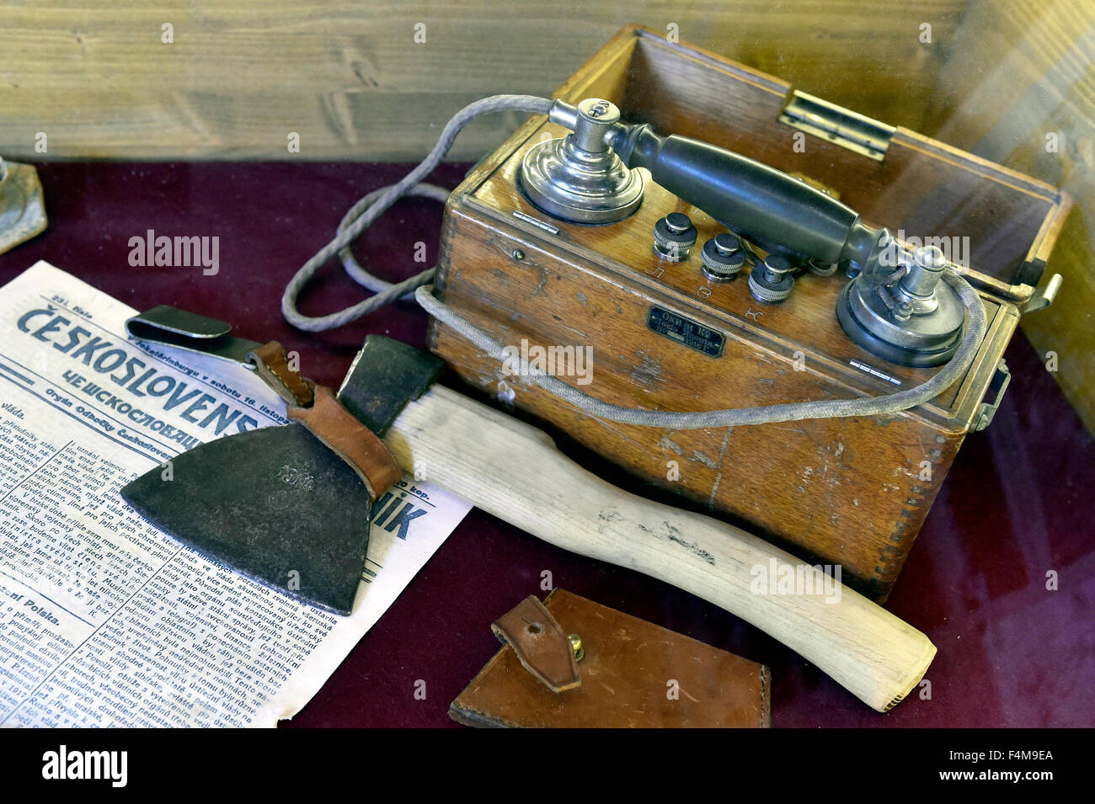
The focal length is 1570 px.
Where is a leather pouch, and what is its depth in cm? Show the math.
Pixel: (606, 673)
Edge pixels: (486, 664), (769, 686)
Size in pixels = √((769 − 486)² + (686 − 664)²) = 284 px
Real size ≈ 12.1 cm
Depth = focal length × real size ÷ size in pixels = 1570 × 12.1 ÷ 284 = 66.9 cm
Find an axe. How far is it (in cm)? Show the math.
Pixel: (510, 483)
Edge pixels: (138, 478), (932, 647)
Size in pixels = √((932 − 138)² + (647 − 478)²) = 812 px
Real size ≈ 36.5 cm
Depth = focal length × real size ÷ size in pixels = 1570 × 36.5 ÷ 812 = 70.6 cm
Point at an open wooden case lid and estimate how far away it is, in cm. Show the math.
Pixel: (839, 157)
Edge pixels: (594, 55), (1054, 244)
Size in pixels = √((1054 − 594)² + (244 − 55)²) = 497 px
Real size ≈ 25.2 cm
Depth = focal length × real size ÷ size in pixels = 1570 × 25.2 ÷ 497 = 79.6 cm
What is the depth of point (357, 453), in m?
0.716
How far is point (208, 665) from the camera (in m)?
0.670
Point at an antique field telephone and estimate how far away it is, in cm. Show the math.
Pixel: (737, 295)
Edge pixels: (365, 201), (1006, 376)
Size in pixels = √((1006 − 365)² + (376 − 201)²) = 664 px
Real size ≈ 29.5 cm
Depth = focal length × real size ÷ size in pixels = 1570 × 29.5 ÷ 664 = 69.8 cm
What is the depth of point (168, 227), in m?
0.857
